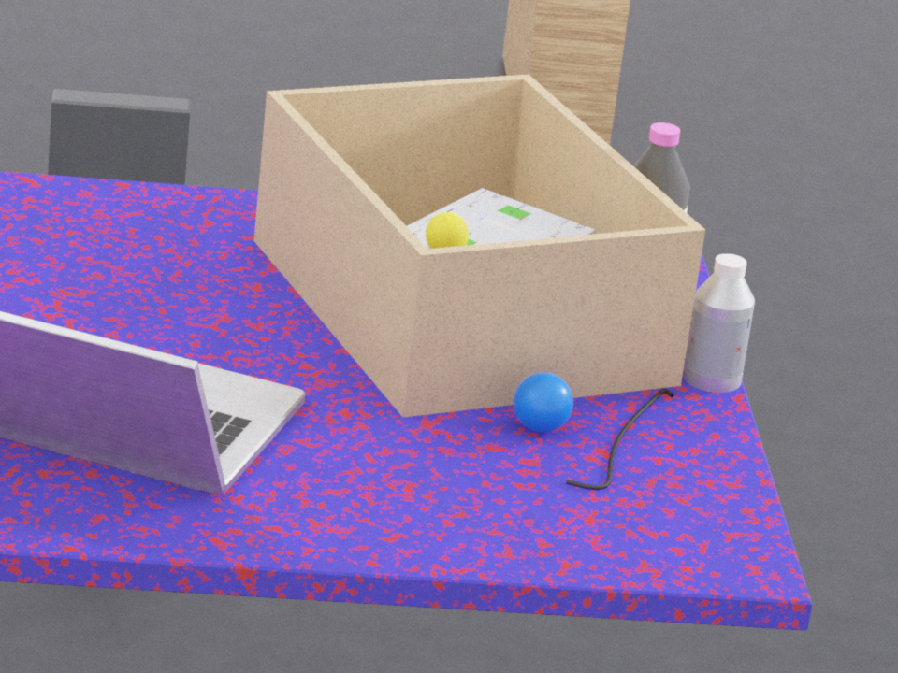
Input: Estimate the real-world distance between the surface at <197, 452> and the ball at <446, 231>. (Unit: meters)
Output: 0.41
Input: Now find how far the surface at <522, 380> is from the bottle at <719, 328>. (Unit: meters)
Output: 0.21
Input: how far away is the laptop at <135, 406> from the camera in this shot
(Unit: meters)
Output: 2.62
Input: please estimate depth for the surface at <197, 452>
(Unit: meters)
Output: 2.65
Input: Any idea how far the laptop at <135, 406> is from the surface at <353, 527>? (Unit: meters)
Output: 0.22
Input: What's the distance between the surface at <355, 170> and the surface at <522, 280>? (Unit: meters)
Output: 0.39
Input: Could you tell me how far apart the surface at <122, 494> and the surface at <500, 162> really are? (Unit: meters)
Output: 0.75
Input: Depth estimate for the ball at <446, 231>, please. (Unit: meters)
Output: 2.94
